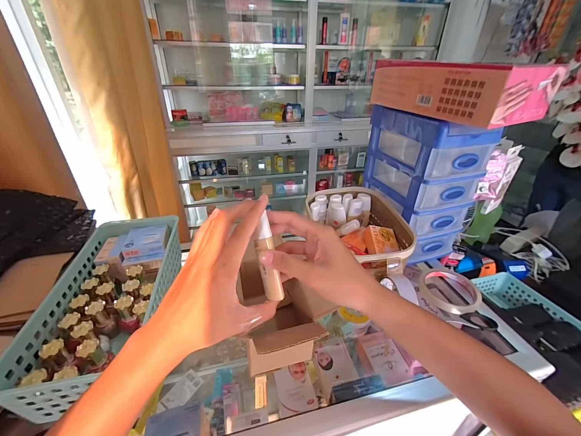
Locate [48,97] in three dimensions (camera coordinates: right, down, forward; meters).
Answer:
(-0.845, -0.422, 0.896)

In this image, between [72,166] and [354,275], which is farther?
[72,166]

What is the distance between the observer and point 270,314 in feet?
0.836

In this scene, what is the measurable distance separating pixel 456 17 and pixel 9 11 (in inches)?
86.23

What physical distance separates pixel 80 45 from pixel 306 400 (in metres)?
1.141

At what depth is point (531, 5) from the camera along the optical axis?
1.711 metres

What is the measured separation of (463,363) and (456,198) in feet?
0.986

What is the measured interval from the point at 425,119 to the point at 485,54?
8.283 feet

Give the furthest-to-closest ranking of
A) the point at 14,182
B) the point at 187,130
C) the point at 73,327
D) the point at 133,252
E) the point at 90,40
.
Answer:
the point at 187,130, the point at 90,40, the point at 14,182, the point at 133,252, the point at 73,327

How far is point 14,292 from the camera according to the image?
353mm

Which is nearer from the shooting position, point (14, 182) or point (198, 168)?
point (14, 182)

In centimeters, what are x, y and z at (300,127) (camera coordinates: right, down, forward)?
(6.9, -61.0, 173.2)

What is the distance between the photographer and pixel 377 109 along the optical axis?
474mm

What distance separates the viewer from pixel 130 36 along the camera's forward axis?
1.122 meters

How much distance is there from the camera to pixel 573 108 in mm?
784

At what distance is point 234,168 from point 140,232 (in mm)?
1348

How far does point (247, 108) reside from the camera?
168.8 cm

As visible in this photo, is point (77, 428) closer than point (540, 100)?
Yes

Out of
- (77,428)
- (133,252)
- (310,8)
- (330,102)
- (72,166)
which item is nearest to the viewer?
(77,428)

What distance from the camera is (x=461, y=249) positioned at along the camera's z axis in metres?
0.608

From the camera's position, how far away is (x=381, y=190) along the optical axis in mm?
524

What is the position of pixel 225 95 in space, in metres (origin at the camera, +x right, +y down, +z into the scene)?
(-0.453, -0.858, 1.789)

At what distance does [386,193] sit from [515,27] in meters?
2.254
